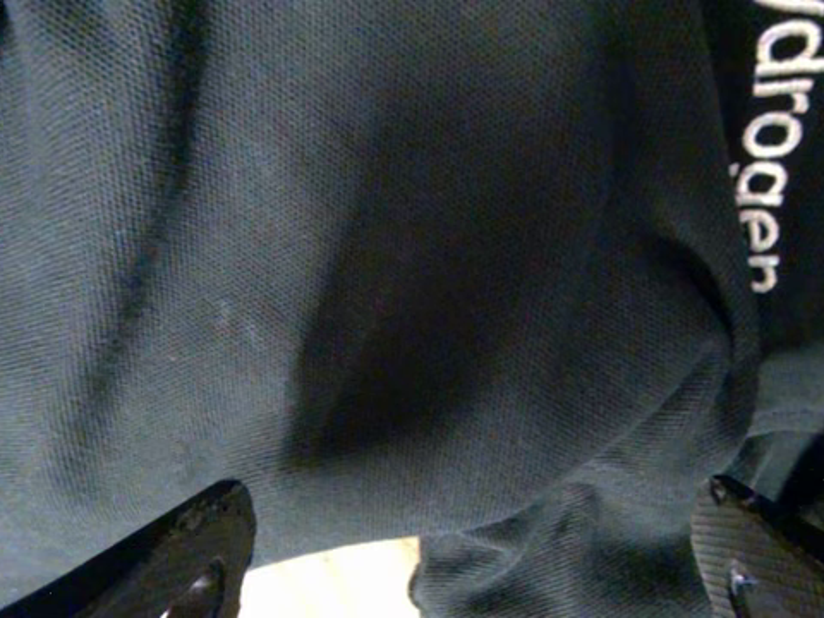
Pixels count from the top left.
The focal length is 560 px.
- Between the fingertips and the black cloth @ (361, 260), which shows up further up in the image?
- The black cloth @ (361, 260)
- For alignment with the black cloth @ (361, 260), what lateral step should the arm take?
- 19 mm left
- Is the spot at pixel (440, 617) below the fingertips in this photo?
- Yes
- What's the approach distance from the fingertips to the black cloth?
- About 21 mm
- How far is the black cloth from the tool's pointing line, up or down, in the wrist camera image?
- 37 mm up
